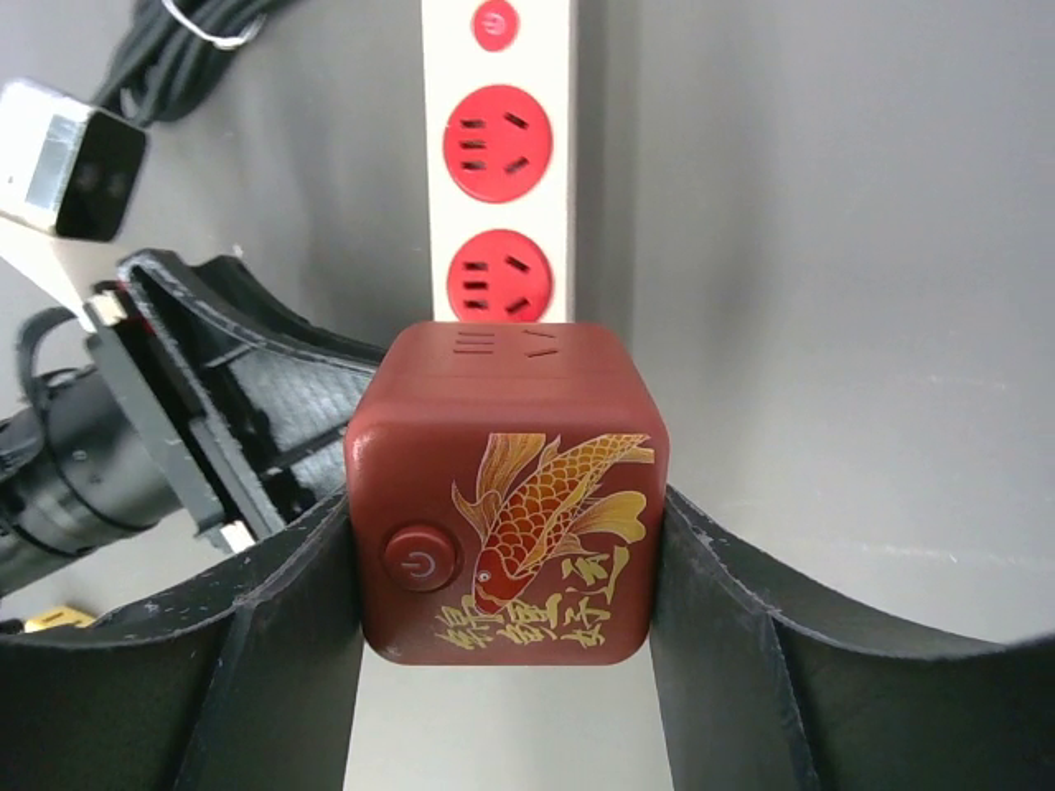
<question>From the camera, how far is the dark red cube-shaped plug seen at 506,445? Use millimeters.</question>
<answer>About 109 mm from the camera.</answer>
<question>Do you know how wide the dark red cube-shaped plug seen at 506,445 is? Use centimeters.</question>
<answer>5.4 cm</answer>
